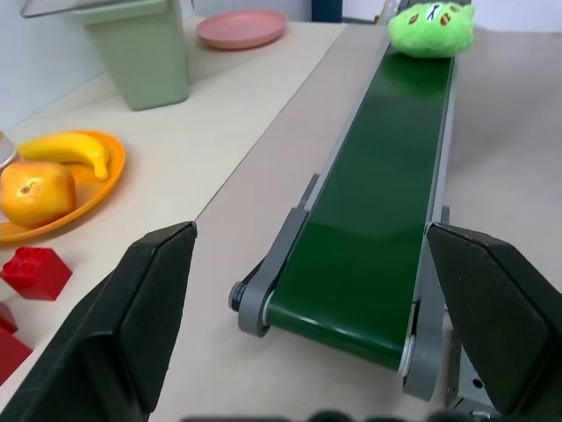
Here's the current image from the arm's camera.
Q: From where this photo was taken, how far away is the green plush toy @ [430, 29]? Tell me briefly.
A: Looking through the camera, the green plush toy @ [430, 29] is about 39cm away.
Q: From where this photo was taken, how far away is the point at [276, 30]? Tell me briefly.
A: Looking through the camera, the point at [276, 30] is about 69cm away.
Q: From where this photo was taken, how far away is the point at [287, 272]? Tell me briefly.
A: Looking through the camera, the point at [287, 272] is about 22cm away.
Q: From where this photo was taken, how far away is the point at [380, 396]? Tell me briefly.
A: Looking through the camera, the point at [380, 396] is about 22cm away.
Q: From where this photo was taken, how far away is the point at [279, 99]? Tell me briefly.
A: Looking through the camera, the point at [279, 99] is about 52cm away.
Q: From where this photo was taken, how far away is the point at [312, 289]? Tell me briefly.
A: Looking through the camera, the point at [312, 289] is about 21cm away.
